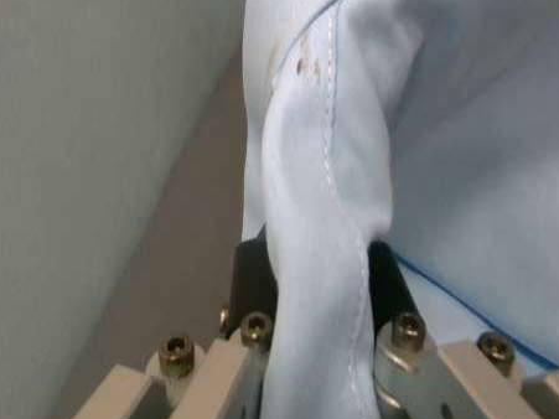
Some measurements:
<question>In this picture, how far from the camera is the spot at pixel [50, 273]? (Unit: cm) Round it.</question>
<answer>46 centimetres</answer>
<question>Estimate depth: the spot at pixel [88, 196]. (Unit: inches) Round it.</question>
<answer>20 inches</answer>
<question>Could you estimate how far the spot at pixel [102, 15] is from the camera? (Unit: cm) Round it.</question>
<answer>52 centimetres</answer>
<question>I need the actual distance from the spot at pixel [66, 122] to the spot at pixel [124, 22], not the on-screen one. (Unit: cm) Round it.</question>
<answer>14 centimetres</answer>
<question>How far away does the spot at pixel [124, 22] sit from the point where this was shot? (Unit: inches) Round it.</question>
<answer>21 inches</answer>
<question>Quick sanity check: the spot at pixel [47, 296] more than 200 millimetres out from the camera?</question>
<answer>yes</answer>
